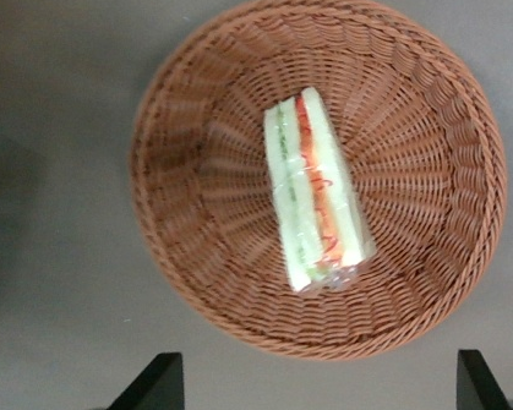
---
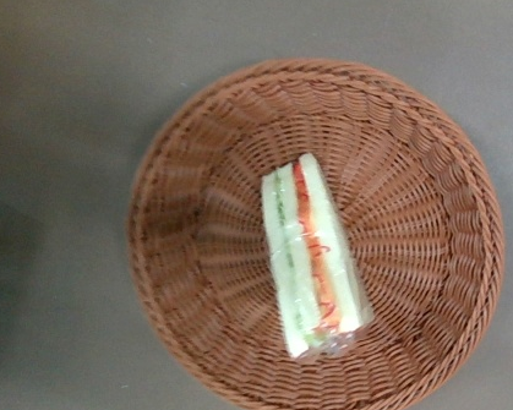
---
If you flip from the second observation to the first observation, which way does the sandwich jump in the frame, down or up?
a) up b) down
a
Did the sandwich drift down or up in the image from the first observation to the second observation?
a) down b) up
a
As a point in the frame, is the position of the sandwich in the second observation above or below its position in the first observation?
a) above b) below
b
